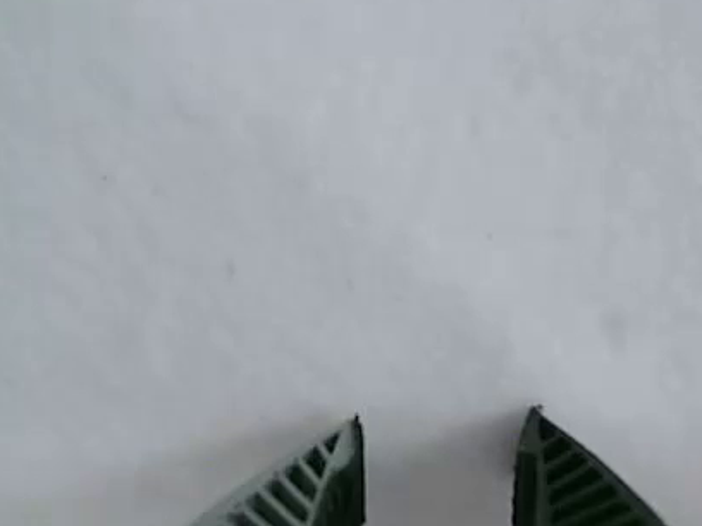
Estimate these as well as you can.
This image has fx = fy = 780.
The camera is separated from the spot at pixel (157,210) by 0.127 meters.
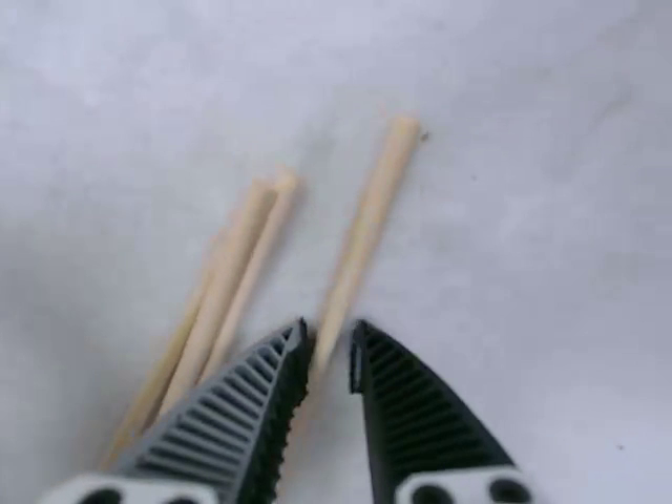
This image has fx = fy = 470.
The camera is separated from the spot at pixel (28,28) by 0.101 meters.
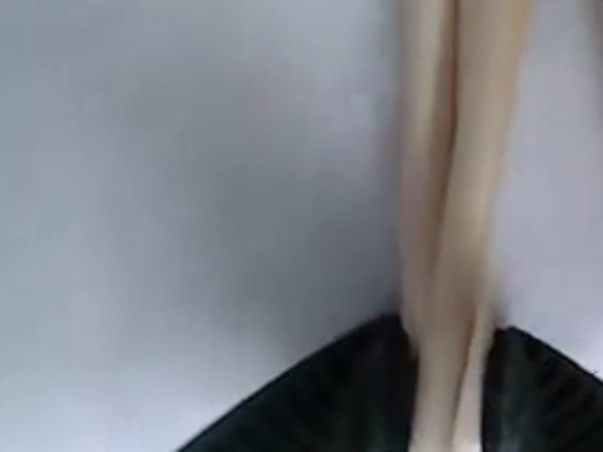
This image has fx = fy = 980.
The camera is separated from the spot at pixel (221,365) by 0.136 meters.
